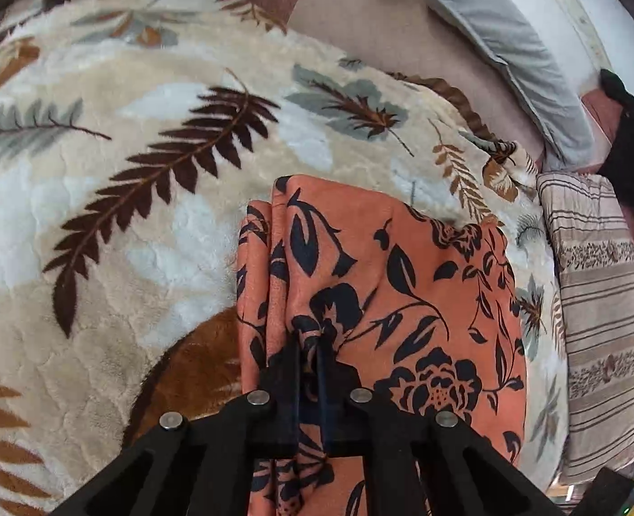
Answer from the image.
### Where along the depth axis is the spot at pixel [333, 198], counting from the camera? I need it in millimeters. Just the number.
141

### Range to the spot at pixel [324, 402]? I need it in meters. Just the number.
0.080

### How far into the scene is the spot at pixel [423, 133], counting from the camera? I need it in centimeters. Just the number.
31.8

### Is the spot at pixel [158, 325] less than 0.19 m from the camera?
yes

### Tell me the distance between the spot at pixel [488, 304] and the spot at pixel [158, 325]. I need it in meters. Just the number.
0.217

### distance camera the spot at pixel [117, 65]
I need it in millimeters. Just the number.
132

